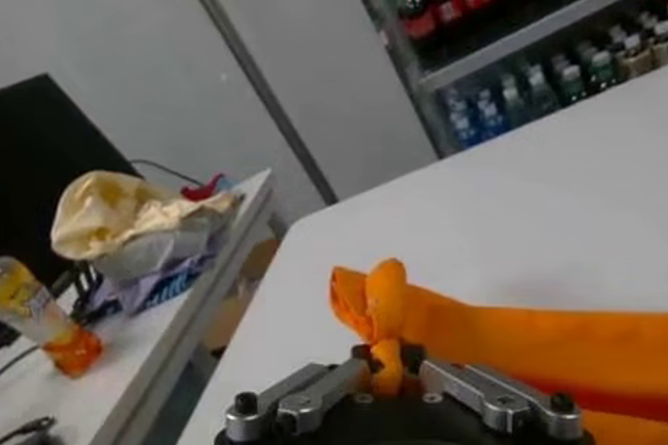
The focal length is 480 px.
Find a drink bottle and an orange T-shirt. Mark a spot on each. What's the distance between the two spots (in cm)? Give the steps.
Drink bottle: pixel (28, 309), depth ≈ 65.5 cm
Orange T-shirt: pixel (590, 360), depth ≈ 26.2 cm
Gap across the image ≈ 58.7 cm
Depth gap = 65.5 − 26.2 = 39.3 cm
Total distance = √(gap across the image² + depth gap²) = √(58.7² + 39.3²) = 70.6 cm
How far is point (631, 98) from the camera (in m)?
0.506
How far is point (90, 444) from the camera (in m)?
0.524
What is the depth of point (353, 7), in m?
1.723
